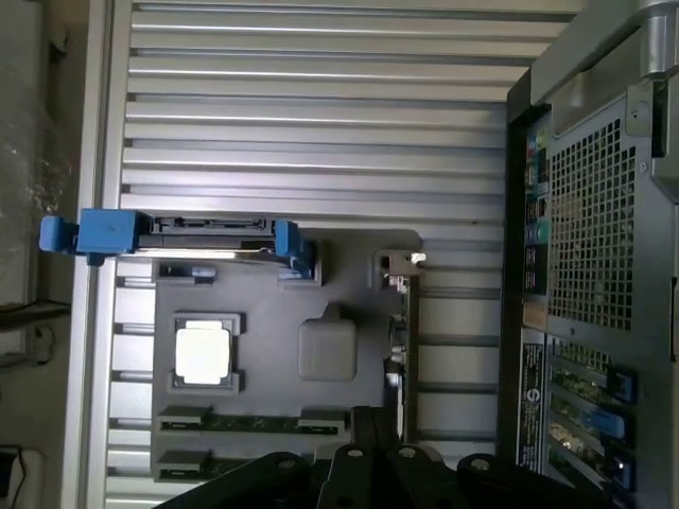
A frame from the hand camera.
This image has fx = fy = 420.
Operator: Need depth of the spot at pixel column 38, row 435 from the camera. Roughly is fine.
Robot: roughly 119 centimeters
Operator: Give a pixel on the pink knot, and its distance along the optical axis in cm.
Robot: can't see any pink knot
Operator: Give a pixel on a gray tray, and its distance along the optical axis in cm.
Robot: column 265, row 367, 34 centimeters
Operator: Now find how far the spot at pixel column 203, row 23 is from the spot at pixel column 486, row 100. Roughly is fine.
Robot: roughly 25 centimeters
